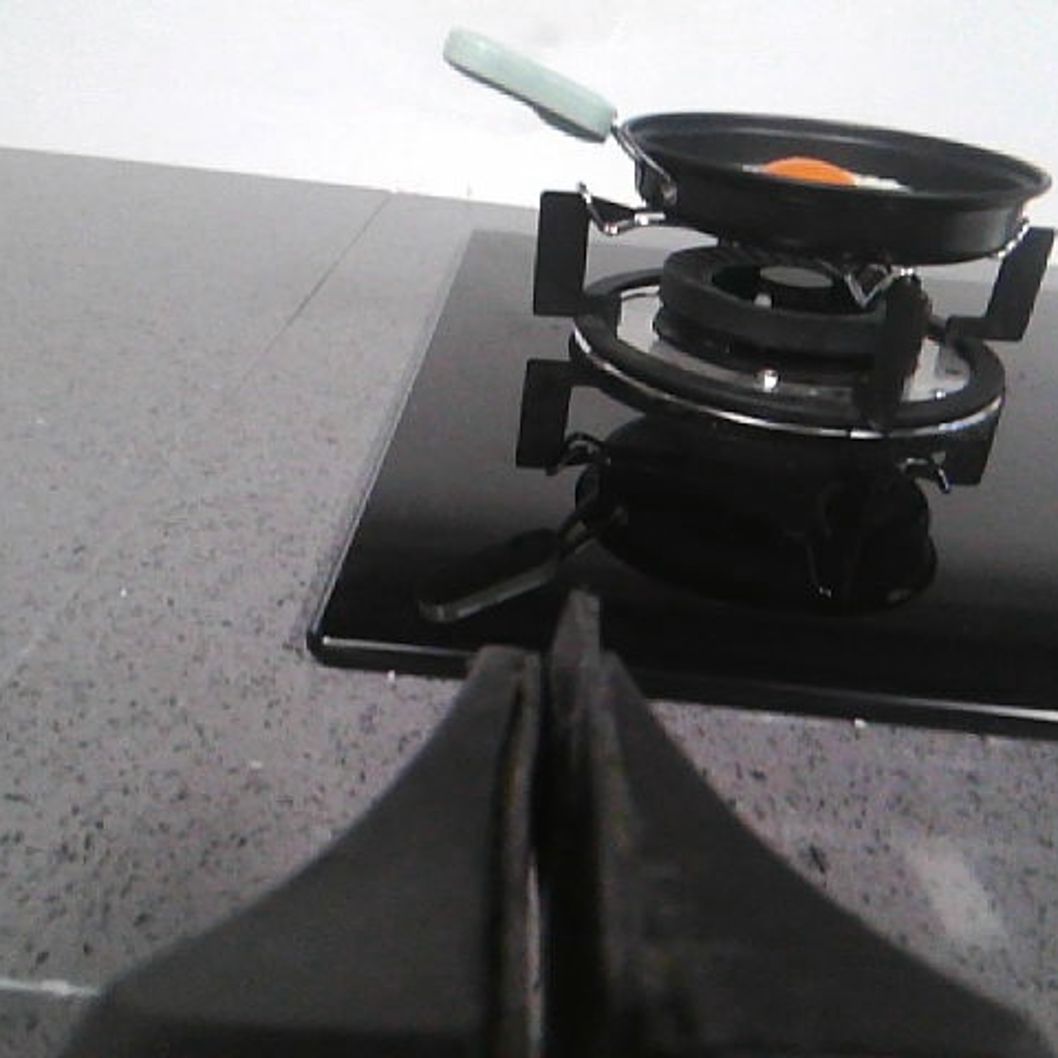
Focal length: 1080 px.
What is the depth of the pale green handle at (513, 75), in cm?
36.8
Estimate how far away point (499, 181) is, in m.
0.70
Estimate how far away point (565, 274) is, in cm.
43.1
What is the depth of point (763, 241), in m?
0.38
